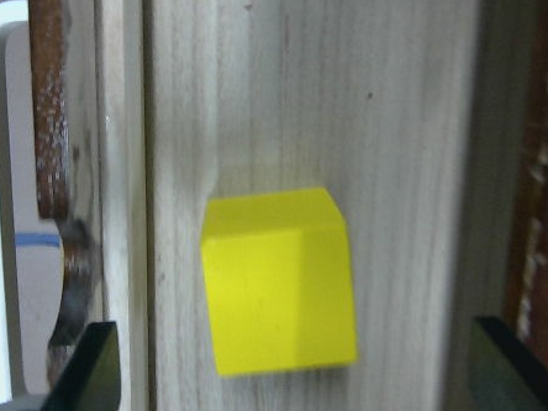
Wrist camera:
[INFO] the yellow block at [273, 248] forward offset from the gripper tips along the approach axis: 3 cm
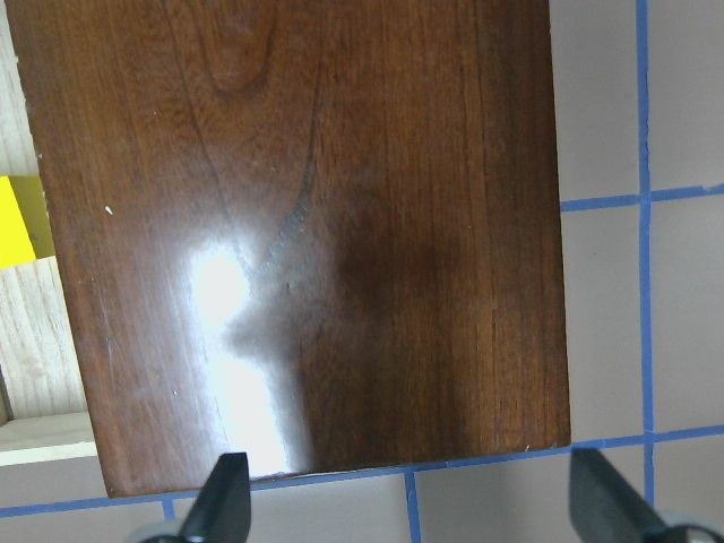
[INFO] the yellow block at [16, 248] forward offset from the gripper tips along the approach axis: 15 cm
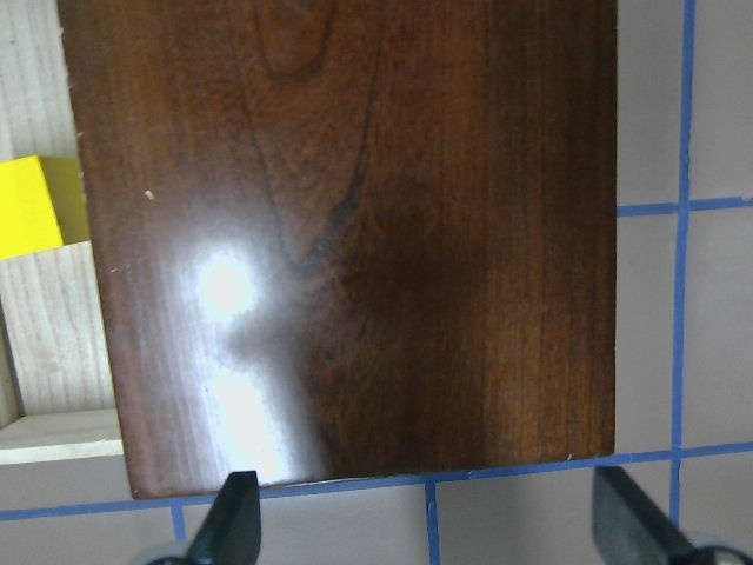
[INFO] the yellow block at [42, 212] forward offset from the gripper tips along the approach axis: 15 cm
